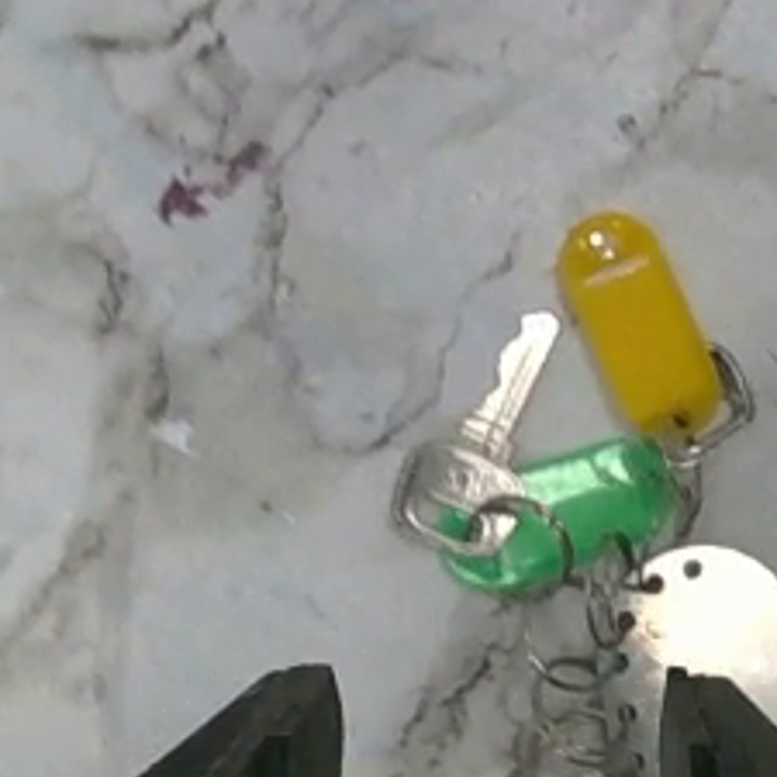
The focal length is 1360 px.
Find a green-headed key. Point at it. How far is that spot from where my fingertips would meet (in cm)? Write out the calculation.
Where the fingertips would meet: at (499, 703), depth ≈ 14.9 cm
Green-headed key: at (612, 488), depth ≈ 27.3 cm
Forward = object depth - fingertip depth = 27.3 - 14.9 = 12.4 cm
Right of the fingertips ≈ 1.7 cm
Down from the fingertips ≈ -2.7 cm
Total distance = √(forward² + right² + down²) = √(12.4² + 1.7² + (-2.7)²) = 12.8 cm
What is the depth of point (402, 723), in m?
0.270
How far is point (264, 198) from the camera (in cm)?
27.0
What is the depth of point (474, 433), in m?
0.274
